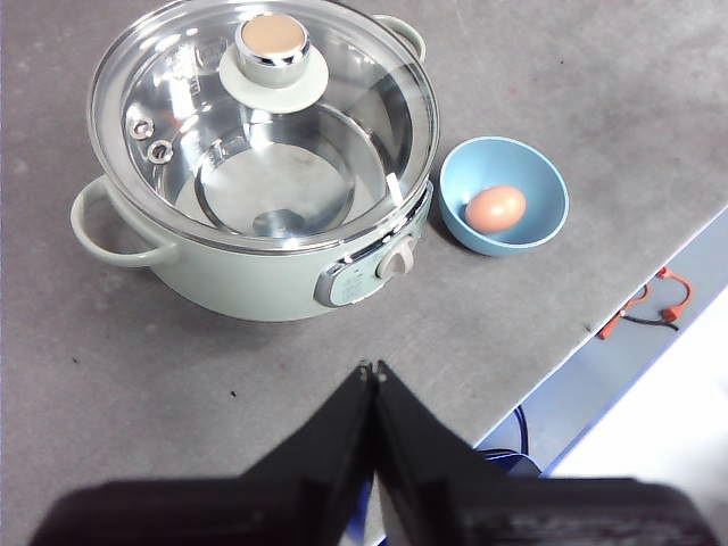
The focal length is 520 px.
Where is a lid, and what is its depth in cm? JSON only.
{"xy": [241, 176], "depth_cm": 44.6}
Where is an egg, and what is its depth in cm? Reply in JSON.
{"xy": [496, 209], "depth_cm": 47.2}
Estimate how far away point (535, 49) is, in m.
0.63
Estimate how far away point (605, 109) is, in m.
0.60
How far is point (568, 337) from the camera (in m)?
0.47
